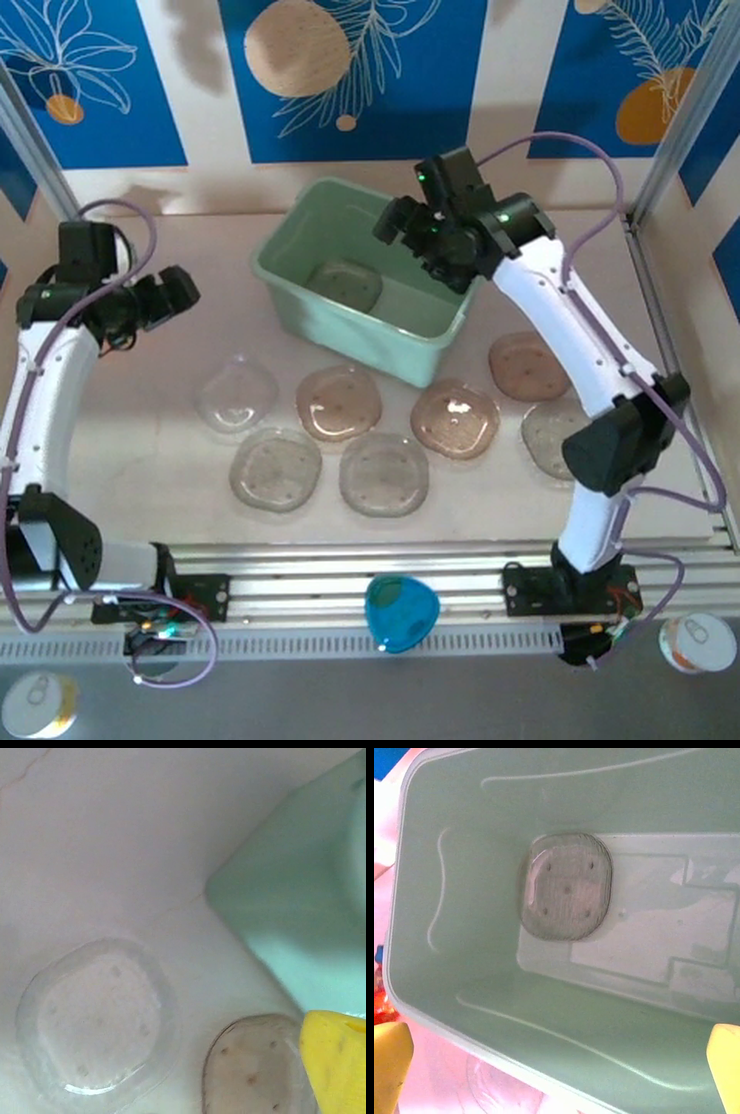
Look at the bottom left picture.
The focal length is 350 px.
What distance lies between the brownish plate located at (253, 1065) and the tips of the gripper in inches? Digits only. 13.3
